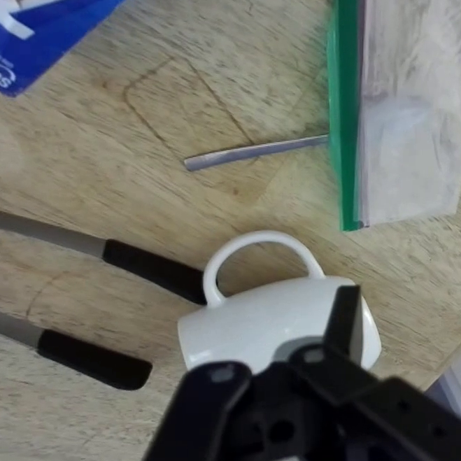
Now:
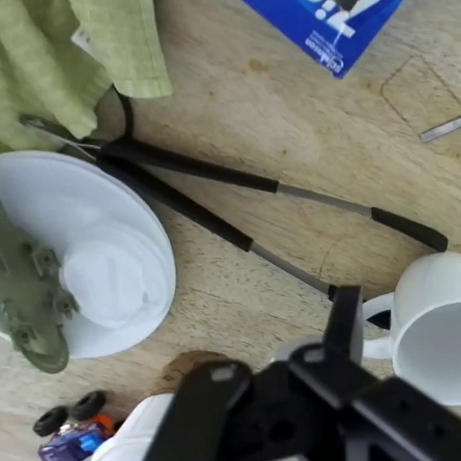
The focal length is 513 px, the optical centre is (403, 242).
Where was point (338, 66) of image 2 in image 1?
[6, 78]
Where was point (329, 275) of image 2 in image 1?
[42, 319]
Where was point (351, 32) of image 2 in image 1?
[26, 32]
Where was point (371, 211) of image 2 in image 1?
[106, 246]
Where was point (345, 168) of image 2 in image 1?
[66, 189]
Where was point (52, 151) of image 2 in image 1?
out of view
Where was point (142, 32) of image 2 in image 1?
out of view
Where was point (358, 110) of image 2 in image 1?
[87, 115]
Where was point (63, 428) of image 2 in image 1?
out of view
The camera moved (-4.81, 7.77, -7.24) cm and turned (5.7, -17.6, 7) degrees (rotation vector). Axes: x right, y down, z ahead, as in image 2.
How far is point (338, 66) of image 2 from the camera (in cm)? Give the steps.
In image 1: (6, 78)
Lens distortion: small
Without the rotation = (6, 78) rotated by (-5.7, 17.6, -7) degrees = (209, 186)
Disparity in x = 209 - 338 = -129 px
Pixels from centre = 209 - 403 = -194 px
Depth = (focal length × move right - pixels from centre × move ahead) / disparity = (513 × (-4.81) - (-194) × (-7.24)) / (-129) = (-2467.53 - 1404.56) / (-129) = -3872.09 / (-129) = 30.0 cm
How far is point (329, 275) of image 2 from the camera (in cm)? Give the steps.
In image 1: (42, 319)
Lens distortion: small
Without the rotation = (42, 319) rotated by (-5.7, 17.6, -7) degrees = (249, 387)
Disparity in y = 387 - 275 = 112 px
Pixels from centre = 387 - 242 = 145 px
Depth = (focal length × move down - pixels from centre × move ahead) / disparity = (513 × 7.77 - 145 × (-7.24)) / 112 = (3986.01 - (-1049.8)) / 112 = 5035.81 / 112 = 45.0 cm
